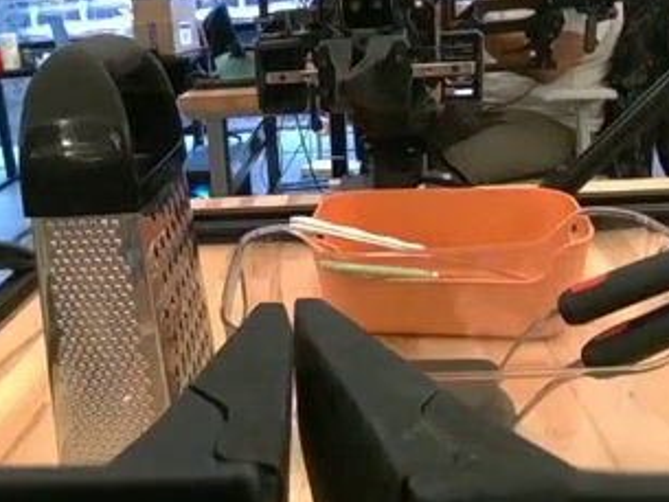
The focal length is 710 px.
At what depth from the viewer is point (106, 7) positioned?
462.9 centimetres

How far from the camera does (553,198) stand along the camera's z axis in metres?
0.615

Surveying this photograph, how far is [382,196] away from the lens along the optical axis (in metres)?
0.640

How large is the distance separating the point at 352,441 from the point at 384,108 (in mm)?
506

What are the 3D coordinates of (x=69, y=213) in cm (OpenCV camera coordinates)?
(-11.7, -1.6, 29.9)

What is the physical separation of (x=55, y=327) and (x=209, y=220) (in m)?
0.519

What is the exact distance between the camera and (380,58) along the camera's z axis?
546mm

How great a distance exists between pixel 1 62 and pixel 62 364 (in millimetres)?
4664

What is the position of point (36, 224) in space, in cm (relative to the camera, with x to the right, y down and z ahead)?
(-13.3, -1.1, 30.1)

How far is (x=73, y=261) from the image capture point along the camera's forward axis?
1.004 ft

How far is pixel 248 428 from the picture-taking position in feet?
0.219

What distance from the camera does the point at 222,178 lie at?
2149 millimetres

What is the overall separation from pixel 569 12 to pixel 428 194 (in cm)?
166.9

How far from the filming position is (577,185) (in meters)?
0.756

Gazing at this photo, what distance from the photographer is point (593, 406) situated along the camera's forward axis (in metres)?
0.462

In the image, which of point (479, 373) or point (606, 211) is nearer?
point (479, 373)

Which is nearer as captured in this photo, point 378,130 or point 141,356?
point 141,356

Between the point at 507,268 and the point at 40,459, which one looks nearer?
the point at 40,459

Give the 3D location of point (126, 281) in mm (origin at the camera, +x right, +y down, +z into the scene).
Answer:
(-94, 14, 310)

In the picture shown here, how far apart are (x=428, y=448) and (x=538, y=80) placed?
2.254 metres

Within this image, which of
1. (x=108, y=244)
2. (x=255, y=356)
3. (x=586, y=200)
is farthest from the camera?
(x=586, y=200)

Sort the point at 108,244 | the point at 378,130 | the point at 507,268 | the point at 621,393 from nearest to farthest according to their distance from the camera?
the point at 108,244 < the point at 621,393 < the point at 507,268 < the point at 378,130

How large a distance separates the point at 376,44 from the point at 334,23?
0.183ft
